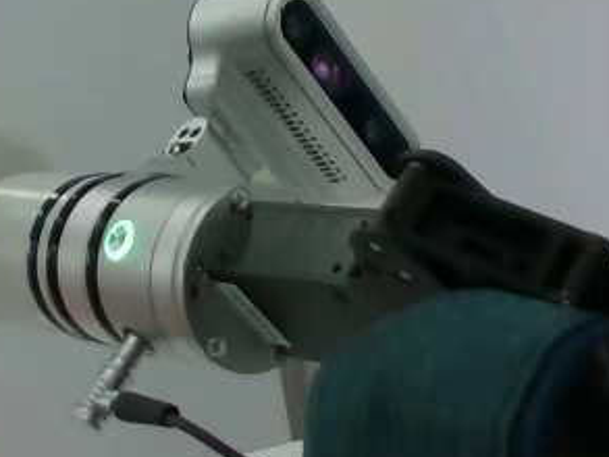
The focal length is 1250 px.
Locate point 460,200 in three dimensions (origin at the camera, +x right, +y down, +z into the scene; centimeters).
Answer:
(4.0, -0.7, 32.8)

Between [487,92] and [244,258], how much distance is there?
1.902ft

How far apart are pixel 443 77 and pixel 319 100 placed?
1.986 ft

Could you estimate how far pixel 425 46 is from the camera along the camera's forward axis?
1019 mm

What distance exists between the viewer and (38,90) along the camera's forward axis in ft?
4.733

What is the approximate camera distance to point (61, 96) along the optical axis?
144.9 cm

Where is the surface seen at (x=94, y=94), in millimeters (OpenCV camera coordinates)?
(-245, -157, 1457)

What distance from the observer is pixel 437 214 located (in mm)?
329

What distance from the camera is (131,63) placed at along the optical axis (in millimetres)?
1461

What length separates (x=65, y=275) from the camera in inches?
16.65

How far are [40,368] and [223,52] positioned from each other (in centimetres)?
115.8

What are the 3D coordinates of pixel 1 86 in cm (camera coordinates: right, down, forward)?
(-35.0, -16.5, 143.2)

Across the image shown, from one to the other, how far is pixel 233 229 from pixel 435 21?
632 millimetres

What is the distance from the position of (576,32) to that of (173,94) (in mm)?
726

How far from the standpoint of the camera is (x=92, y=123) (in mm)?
1460

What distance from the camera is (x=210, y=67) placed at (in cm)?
41.3

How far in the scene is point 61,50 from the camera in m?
1.443

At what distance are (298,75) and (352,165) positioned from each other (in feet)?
0.123
